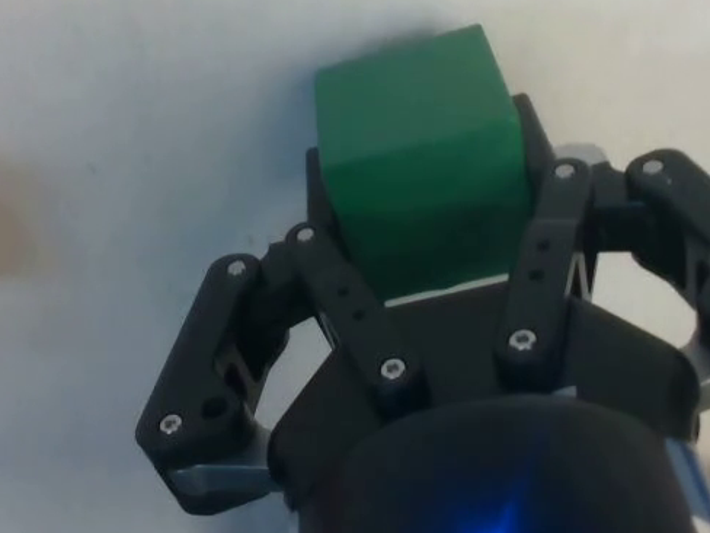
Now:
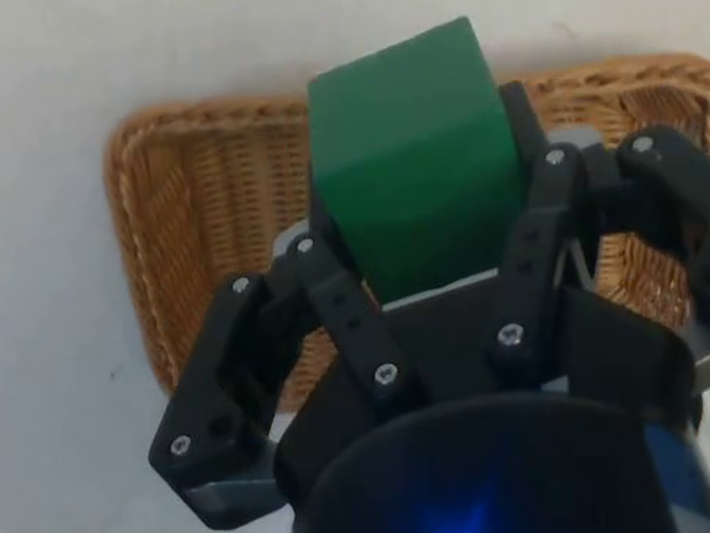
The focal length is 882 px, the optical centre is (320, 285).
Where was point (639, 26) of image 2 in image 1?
out of view
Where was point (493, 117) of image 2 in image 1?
moved
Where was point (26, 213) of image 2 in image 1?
out of view
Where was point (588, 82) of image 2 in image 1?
out of view
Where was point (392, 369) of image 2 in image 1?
moved
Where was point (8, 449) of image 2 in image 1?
out of view
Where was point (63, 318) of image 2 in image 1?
out of view
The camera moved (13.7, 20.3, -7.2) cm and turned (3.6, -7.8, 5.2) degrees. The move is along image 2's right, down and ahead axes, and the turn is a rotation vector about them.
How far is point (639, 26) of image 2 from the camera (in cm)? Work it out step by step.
Match in image 1: out of view, so can't triangulate
Estimated depth ≈ 44.0 cm
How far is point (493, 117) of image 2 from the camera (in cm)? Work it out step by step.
Match in image 1: it moved, so can't triangulate
Estimated depth ≈ 18.0 cm
